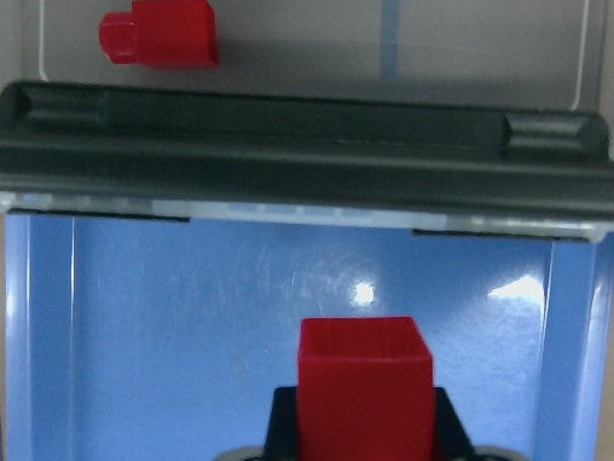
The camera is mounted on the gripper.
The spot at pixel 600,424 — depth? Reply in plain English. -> Roughly 0.344 meters from the viewpoint.
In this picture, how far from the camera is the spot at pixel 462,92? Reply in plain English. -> 0.316 meters from the camera.
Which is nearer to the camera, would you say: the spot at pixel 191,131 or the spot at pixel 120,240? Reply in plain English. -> The spot at pixel 191,131 is in front.
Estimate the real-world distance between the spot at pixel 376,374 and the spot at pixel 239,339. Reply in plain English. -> About 0.218 meters apart.
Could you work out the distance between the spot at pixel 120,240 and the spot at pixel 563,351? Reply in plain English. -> approx 0.268 meters
